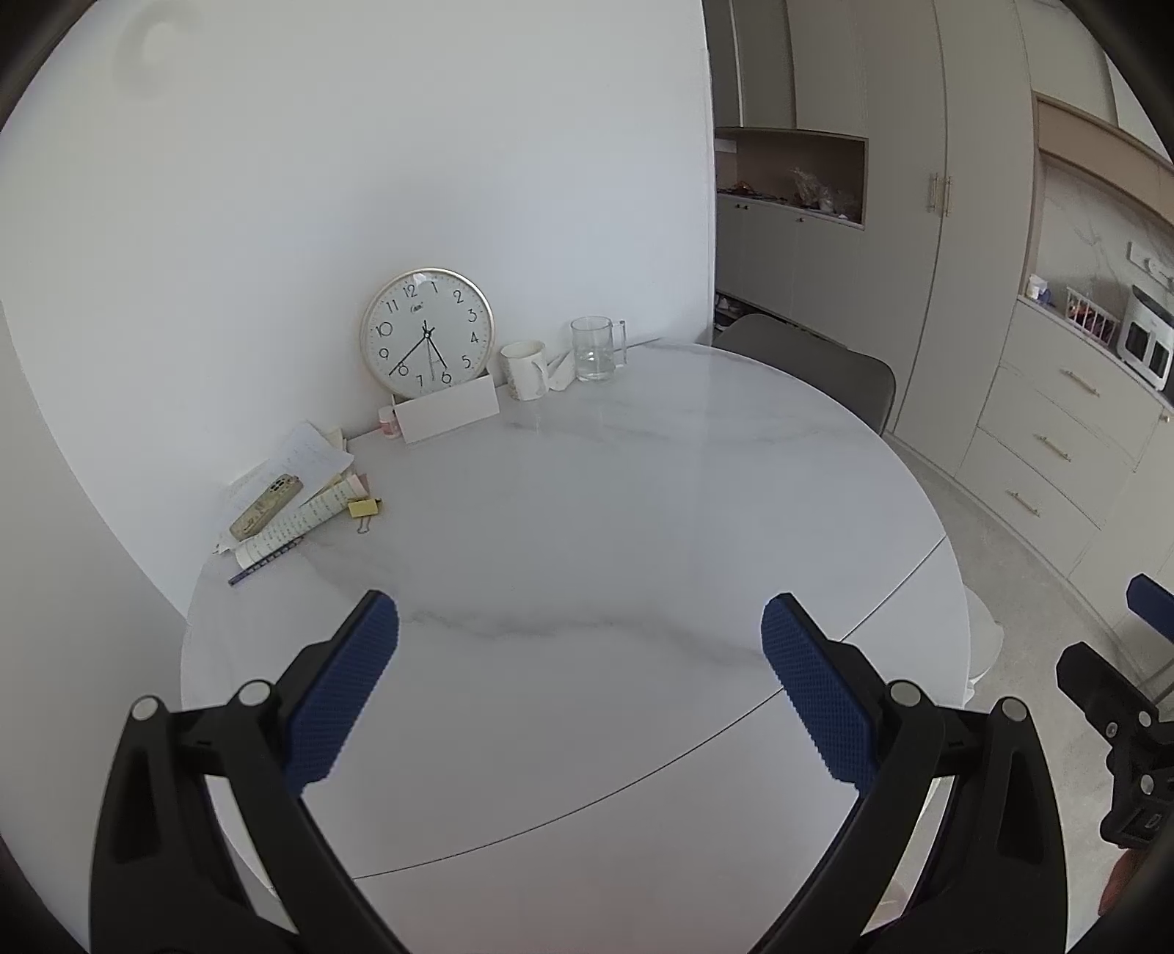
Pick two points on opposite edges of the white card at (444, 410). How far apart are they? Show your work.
True size ≈ 19.3 cm
Opposite edges: (398, 426), (496, 393)
Apparent size = sqrt((496 - 398)^2 + (426 - 393)^2) = 103 px
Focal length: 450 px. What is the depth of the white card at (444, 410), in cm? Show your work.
Depth = focal length * true size / apparent size = 450 * 19.3 / 103 = 84.3 cm
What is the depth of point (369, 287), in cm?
71.4
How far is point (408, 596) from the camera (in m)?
0.548
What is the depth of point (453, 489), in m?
0.705
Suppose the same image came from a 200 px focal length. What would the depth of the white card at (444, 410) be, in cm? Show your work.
Depth = focal length * true size / apparent size = 200 * 19.3 / 103 = 37.5 cm
